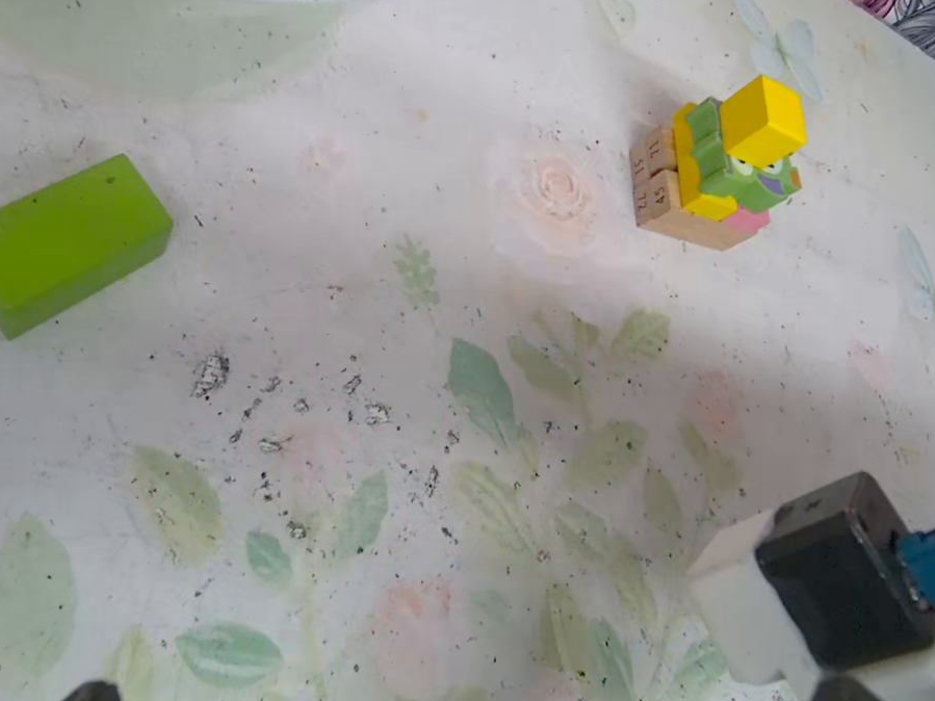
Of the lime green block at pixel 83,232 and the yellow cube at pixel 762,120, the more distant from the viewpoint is the yellow cube.
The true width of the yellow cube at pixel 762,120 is 0.045 meters.
